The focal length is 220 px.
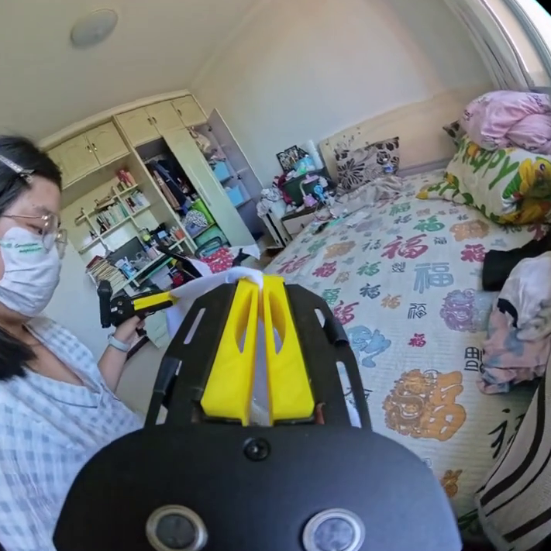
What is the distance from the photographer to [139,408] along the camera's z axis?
1607 mm

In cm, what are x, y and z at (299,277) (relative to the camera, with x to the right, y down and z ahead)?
(13.0, 1.2, 117.0)

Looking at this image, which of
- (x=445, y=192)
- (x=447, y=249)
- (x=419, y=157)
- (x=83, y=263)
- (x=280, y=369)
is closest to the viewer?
(x=280, y=369)

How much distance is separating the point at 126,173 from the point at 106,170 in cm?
38.3

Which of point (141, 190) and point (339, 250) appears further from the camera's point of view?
point (141, 190)

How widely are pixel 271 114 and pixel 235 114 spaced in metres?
0.635

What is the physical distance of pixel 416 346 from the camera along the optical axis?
19.62 inches

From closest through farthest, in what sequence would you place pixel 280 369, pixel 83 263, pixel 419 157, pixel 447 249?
pixel 280 369, pixel 447 249, pixel 419 157, pixel 83 263

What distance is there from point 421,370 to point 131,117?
3772 millimetres

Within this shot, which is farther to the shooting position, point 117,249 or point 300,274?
point 117,249

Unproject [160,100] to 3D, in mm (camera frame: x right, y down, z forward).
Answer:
(-1649, -2628, 2346)

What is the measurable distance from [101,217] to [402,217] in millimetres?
3435

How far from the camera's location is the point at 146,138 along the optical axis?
2.315m

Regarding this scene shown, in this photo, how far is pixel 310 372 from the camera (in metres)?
0.069

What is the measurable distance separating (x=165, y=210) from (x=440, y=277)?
3055 mm

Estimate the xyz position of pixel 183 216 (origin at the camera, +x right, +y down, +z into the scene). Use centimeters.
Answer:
(-129.1, -83.9, 284.3)

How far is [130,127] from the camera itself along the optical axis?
7.064ft

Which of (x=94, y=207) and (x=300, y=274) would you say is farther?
(x=94, y=207)

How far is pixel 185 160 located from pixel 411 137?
279.8 cm

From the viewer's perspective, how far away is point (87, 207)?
2.341 m

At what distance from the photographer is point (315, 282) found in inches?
41.60

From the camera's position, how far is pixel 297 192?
242.5 centimetres

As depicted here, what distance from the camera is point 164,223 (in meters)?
2.897
